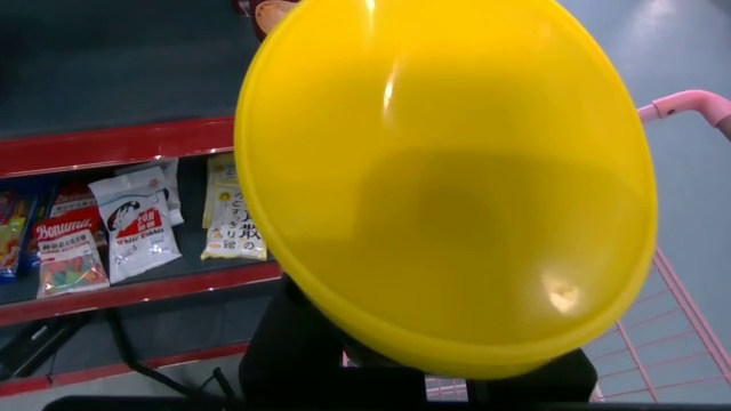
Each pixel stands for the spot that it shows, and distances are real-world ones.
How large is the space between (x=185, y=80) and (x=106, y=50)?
12.7 cm

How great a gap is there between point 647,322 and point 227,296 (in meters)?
1.380

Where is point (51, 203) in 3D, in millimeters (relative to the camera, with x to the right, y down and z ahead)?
(-680, -16, 816)

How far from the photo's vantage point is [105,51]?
0.466 meters

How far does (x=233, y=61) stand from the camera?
0.458 meters

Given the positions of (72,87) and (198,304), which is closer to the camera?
(72,87)

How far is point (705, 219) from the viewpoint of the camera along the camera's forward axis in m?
1.506

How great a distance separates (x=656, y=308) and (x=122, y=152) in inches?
63.16

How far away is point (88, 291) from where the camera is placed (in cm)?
73.9

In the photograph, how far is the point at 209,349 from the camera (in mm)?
1083

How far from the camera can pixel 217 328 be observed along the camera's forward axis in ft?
3.611

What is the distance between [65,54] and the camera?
461mm

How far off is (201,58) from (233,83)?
2.66 inches

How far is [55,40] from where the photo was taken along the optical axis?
475mm

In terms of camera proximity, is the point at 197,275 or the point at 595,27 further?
the point at 595,27

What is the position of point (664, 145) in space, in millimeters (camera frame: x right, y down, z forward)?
(1327, -289, 1642)

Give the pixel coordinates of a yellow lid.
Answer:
(444, 171)

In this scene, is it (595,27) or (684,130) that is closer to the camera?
(684,130)
